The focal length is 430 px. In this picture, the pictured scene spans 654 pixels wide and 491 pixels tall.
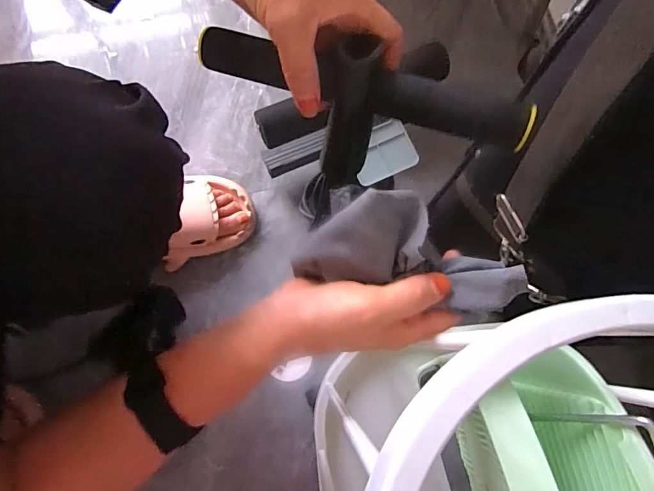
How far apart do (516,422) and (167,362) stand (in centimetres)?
24.7

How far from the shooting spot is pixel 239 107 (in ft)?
2.22

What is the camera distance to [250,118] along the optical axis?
2.200 feet

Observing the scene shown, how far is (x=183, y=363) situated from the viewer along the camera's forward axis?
0.28m

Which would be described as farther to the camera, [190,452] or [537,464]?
[190,452]

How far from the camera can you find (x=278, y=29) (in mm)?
252

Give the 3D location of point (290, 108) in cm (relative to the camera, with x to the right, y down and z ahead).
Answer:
(-4.3, -15.9, 49.3)

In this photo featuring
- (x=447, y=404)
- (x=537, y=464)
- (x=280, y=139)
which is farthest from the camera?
(x=280, y=139)

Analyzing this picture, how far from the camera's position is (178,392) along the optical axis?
0.882ft

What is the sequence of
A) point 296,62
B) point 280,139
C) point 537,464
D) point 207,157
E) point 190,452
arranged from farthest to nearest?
point 207,157 → point 190,452 → point 280,139 → point 537,464 → point 296,62

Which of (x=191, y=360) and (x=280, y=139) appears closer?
(x=191, y=360)

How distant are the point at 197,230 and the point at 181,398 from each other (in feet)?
1.12

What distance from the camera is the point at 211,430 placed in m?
0.57

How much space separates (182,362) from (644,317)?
0.25 m

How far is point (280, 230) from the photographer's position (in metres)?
0.65

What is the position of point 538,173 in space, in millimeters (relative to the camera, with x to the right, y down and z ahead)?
(157, -53, 322)

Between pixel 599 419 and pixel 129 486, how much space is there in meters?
0.33

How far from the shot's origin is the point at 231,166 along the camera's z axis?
65.2 centimetres

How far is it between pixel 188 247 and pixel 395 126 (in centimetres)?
32.4

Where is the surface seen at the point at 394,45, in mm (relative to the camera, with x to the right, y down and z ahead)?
(45, -136, 291)

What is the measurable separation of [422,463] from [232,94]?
0.64 meters

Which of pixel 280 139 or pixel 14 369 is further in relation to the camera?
pixel 280 139

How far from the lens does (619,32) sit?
22.2 centimetres
